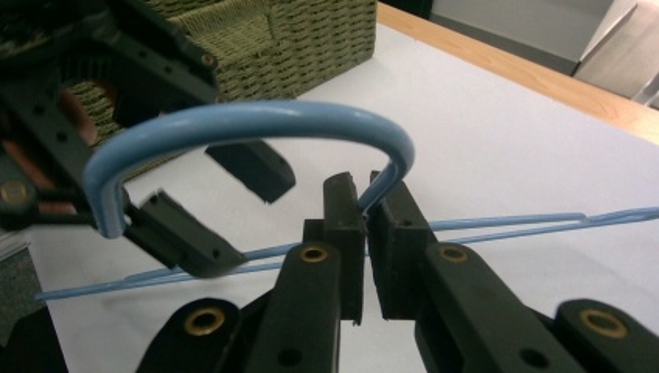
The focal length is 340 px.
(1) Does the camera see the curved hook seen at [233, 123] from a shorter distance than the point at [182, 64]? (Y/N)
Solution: Y
